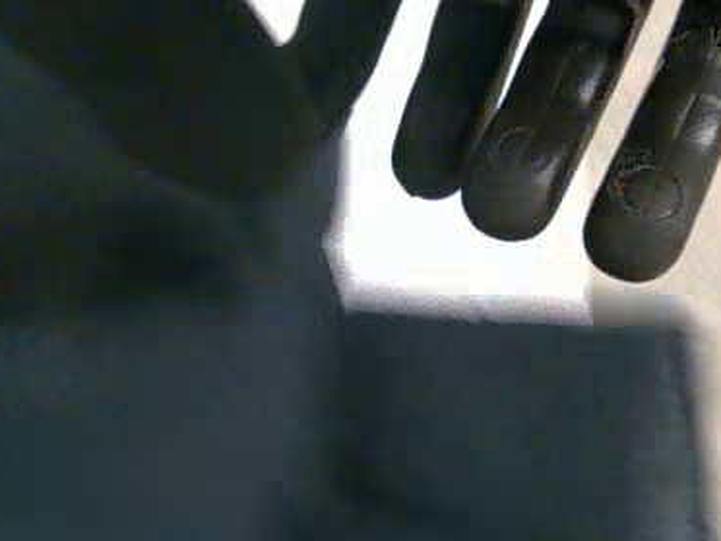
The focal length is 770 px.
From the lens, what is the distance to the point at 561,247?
67.7 centimetres

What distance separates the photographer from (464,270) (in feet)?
1.664

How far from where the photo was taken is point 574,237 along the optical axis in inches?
27.96

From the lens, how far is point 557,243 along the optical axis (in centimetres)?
66.9
